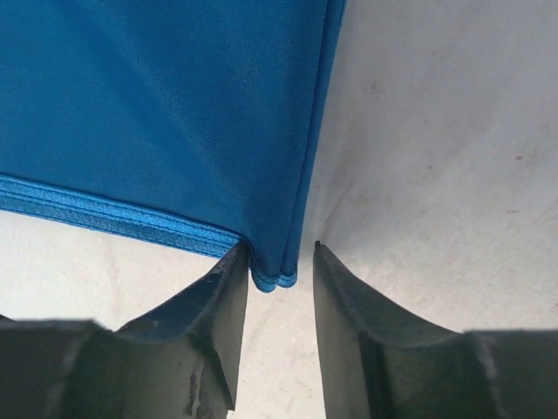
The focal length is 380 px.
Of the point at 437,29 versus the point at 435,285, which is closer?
the point at 437,29

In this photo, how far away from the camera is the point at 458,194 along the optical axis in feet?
0.441

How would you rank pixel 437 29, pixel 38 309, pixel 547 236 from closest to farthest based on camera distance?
pixel 437 29, pixel 547 236, pixel 38 309

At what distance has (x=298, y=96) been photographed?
12.5 centimetres

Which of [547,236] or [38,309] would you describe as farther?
[38,309]

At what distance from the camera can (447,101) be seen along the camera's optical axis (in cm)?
12.3

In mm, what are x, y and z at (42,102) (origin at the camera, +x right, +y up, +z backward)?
(-90, 41, -144)

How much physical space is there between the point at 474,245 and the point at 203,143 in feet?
0.357

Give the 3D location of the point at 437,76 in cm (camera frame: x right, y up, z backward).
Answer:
(5.1, 4.3, -12.0)

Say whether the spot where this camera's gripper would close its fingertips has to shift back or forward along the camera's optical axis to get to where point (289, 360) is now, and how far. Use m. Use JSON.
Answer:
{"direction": "forward", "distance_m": 0.030}

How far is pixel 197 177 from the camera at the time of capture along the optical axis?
0.145m

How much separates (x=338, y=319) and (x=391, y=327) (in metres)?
0.017

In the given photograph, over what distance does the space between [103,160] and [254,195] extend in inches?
2.48

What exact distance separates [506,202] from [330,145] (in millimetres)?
67

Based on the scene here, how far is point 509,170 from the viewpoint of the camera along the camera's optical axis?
0.421 feet

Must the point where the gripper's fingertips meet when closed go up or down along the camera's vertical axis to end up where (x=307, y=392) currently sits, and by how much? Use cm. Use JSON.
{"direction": "down", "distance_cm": 7.4}

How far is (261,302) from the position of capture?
16.8cm

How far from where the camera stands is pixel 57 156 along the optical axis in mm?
153

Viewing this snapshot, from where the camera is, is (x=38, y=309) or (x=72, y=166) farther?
(x=38, y=309)

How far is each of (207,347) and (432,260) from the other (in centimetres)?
10.5

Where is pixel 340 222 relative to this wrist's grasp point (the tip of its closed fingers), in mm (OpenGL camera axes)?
(24, 12, 3)

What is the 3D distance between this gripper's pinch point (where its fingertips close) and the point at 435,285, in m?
0.064

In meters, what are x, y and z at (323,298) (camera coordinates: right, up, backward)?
(0.014, -0.028, -0.117)

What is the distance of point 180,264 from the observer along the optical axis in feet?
0.546

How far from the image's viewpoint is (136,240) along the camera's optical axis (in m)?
0.165

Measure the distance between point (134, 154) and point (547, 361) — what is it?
14.4 centimetres

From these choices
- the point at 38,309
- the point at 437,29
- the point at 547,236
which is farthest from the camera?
the point at 38,309
